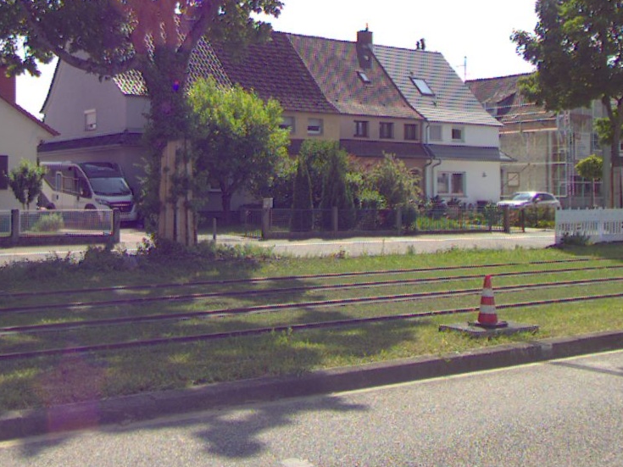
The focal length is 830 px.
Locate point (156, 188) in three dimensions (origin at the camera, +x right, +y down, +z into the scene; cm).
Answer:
(-333, -91, 1766)

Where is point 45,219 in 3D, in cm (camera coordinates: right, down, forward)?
(-914, -43, 2774)

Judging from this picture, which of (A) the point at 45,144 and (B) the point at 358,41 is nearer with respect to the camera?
(A) the point at 45,144

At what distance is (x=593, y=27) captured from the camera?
2725cm

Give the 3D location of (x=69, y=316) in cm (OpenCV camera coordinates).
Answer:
(-281, 94, 947)

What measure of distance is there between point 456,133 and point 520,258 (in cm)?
3288

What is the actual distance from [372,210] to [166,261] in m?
18.1

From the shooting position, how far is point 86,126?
3897cm

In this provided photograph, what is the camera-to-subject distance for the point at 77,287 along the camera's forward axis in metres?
12.4

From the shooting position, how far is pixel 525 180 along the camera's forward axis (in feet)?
191

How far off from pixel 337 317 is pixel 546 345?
2.28 metres

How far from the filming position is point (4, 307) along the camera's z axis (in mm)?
10123

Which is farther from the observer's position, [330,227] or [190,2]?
[330,227]

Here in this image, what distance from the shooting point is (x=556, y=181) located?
57.7m

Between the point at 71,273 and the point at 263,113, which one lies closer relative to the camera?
the point at 71,273

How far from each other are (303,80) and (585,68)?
813 inches

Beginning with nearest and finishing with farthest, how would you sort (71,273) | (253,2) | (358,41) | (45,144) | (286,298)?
(286,298) < (71,273) < (253,2) < (45,144) < (358,41)

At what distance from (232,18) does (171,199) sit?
15.4ft

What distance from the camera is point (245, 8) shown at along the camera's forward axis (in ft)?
74.3

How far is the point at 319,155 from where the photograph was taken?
34256 millimetres

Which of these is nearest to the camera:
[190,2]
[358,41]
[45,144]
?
[190,2]

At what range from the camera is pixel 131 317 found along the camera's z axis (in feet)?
31.5

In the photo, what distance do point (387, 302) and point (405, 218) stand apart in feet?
73.8
